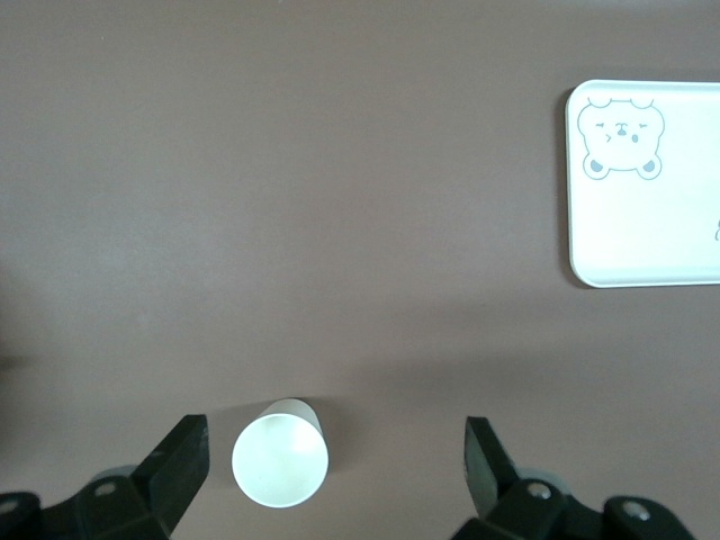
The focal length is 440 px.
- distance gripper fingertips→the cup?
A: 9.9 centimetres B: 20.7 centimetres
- B: 20.7 centimetres
